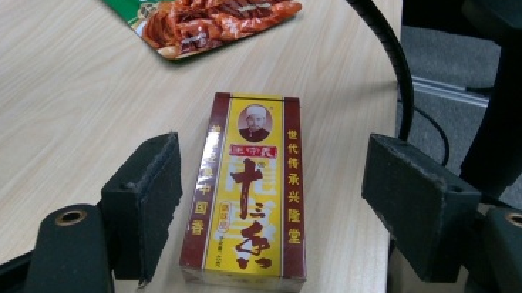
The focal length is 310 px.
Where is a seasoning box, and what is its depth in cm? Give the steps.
Location: (251, 189)
Edge pixels: (196, 184), (301, 196)
Apparent size = √((301 − 196)² + (196 − 184)²) = 106 px
True size ≈ 5.6 cm
Depth = focal length × true size / apparent size = 310 × 5.6 / 106 = 16.4 cm
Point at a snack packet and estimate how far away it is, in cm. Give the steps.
Location: (194, 3)
Edge pixels: (115, 12), (296, 12)
Apparent size = 296 − 115 = 181 px
True size ≈ 19.0 cm
Depth = focal length × true size / apparent size = 310 × 19.0 / 181 = 32.5 cm
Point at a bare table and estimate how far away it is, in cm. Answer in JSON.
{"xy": [30, 98], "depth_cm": 24.3}
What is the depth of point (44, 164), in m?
0.203
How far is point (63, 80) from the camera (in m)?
0.258
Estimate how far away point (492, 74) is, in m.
1.317
